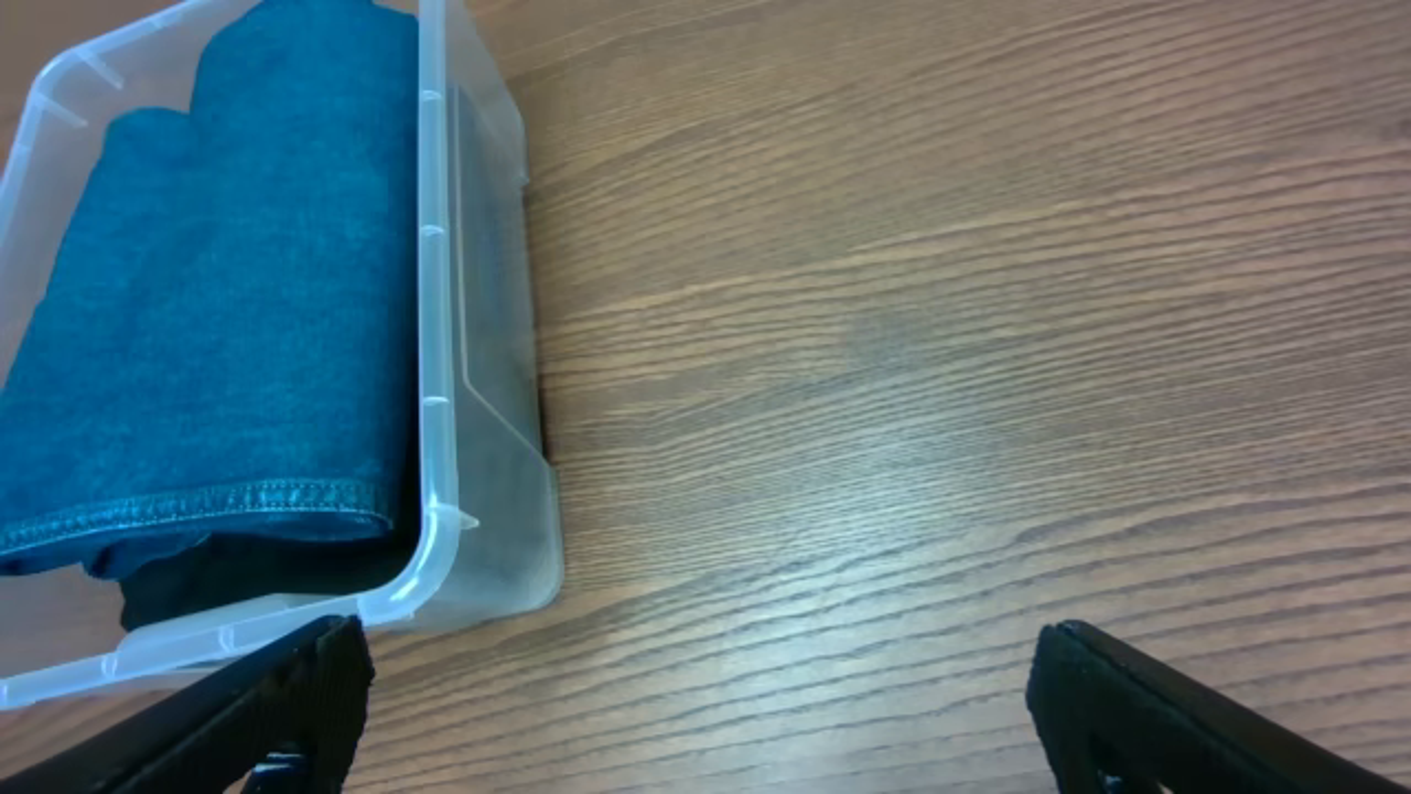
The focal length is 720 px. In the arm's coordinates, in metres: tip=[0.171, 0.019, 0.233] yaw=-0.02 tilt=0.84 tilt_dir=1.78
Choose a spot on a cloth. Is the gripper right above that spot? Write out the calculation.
Cloth: pixel (208, 398)
Where the gripper would land: (833, 675)
Error right in the image ≈ -0.239 m
Error up in the image ≈ 0.103 m
Image right, in the arm's axes = (cos(yaw), sin(yaw)) = (cos(-0.02), sin(-0.02)) = (1.000, -0.020)
Image up, in the arm's axes = (-sin(yaw), cos(yaw)) = (0.020, 1.000)
Move = error right × image right + error up × image up = -0.239 × (1.000, -0.020) + 0.103 × (0.020, 1.000) = (-0.237, 0.108) m
New position = tip + move = (0.171, 0.019) + (-0.237, 0.108) = (-0.066, 0.127) m
Distance to move = √((-0.237)² + 0.108²) = 0.260 m
Lined up (within 0.02 m)? 0.260 ≥ 0.02, so no
